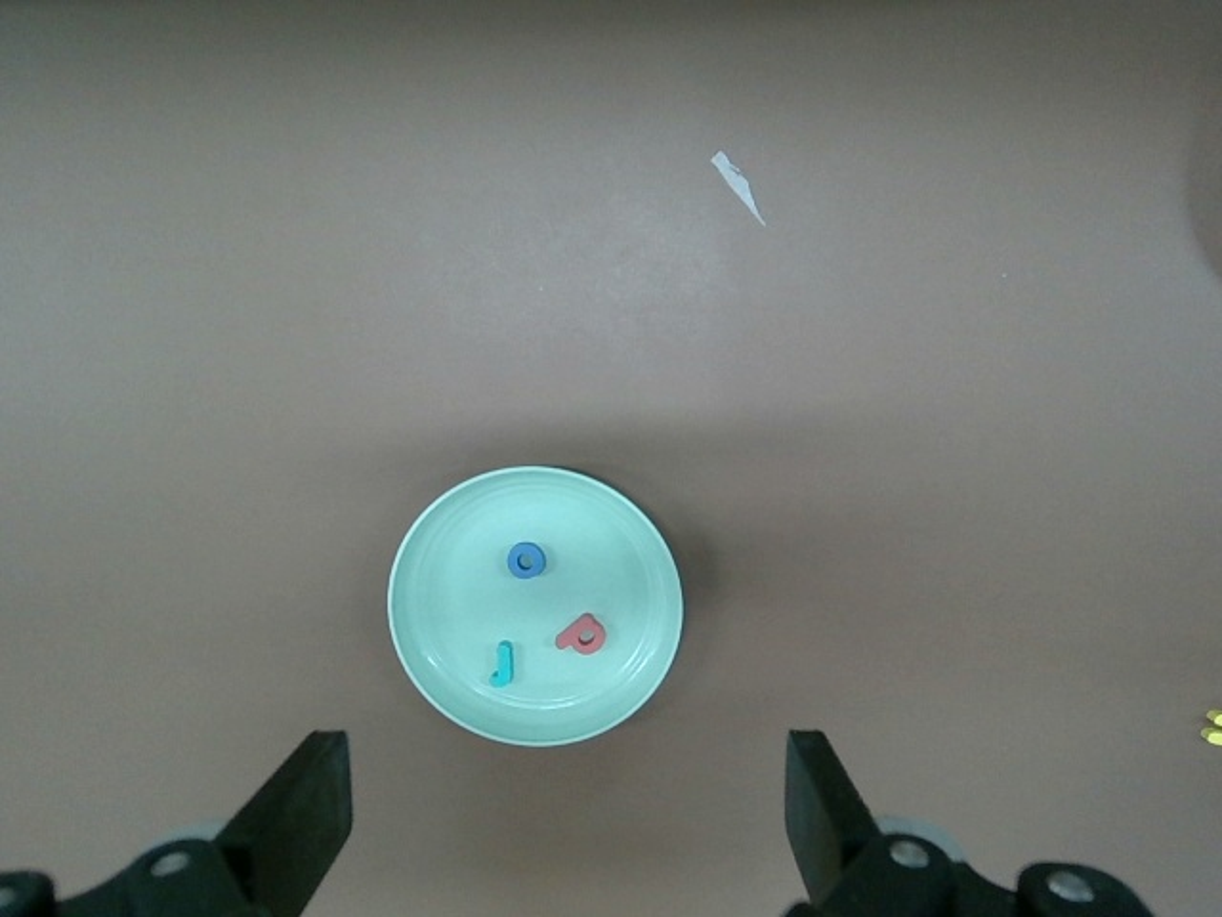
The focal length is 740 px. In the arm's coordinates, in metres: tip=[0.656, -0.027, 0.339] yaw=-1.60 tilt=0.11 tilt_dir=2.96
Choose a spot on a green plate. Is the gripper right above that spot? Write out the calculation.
Green plate: at (461, 602)
Going straight down, the gripper lands at: (610, 458)
Offset right in the picture ≈ -0.104 m
Offset up in the picture ≈ -0.097 m
Picture right, in the arm's axes = (cos(yaw), sin(yaw)) = (cos(-1.60), sin(-1.60)) = (-0.029, -1.000)
Picture up, in the arm's axes = (-sin(yaw), cos(yaw)) = (1.000, -0.029)
Move = offset right · picture right + offset up · picture up = -0.104 · (-0.029, -1.000) + (-0.097) · (1.000, -0.029) = (-0.094, 0.107) m
Goal = tip + move = (0.656, -0.027) + (-0.094, 0.107) = (0.562, 0.080) m
Length of the move = √((-0.094)² + 0.107²) = 0.142 m
Lined up (within 0.02 m)? 0.142 ≥ 0.02, so no
